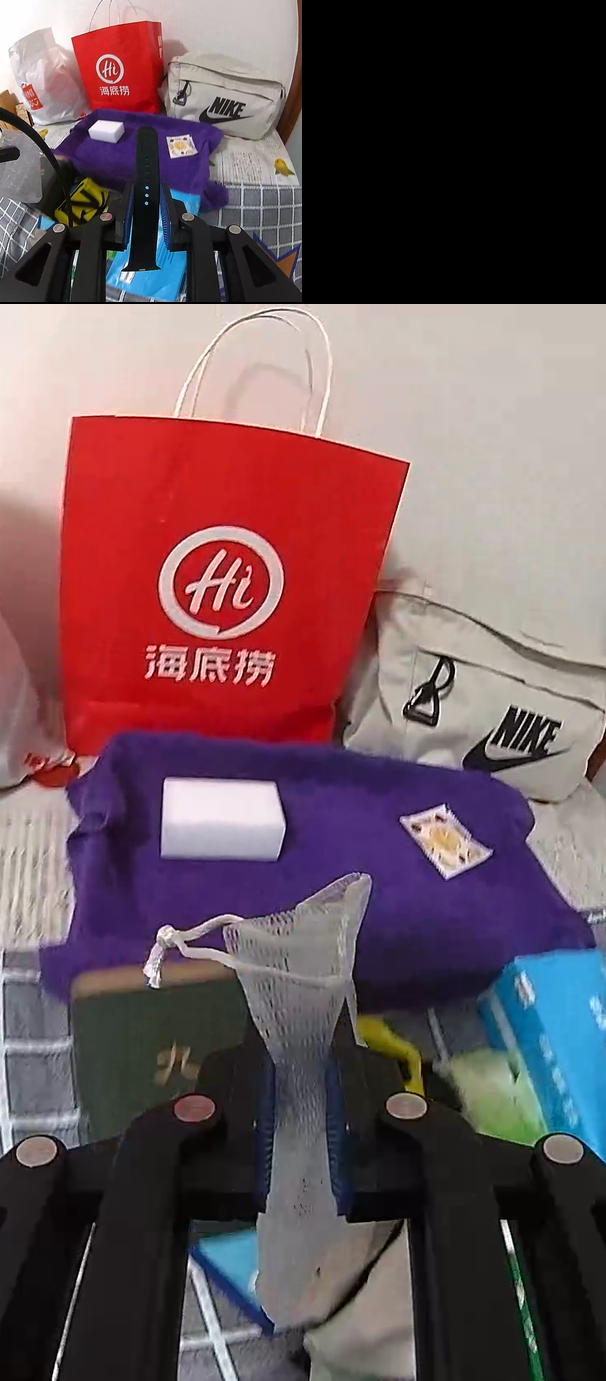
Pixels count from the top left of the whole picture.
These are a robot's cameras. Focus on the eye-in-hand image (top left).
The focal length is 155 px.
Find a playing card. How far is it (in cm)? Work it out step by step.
Position in the image: (181, 145)
Opposite edges: (167, 148), (194, 144)
Size in the image = √((194 − 167)² + (148 − 144)²) = 27 px
Physical size ≈ 6.3 cm
Depth = focal length × physical size ÷ size in the image = 155 × 6.3 ÷ 27 = 36.2 cm
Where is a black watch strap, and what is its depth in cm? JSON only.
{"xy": [146, 168], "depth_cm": 12.7}
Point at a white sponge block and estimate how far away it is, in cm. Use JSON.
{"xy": [106, 130], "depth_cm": 36.4}
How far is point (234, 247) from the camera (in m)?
0.05
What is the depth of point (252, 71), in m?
0.30
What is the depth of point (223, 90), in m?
0.32
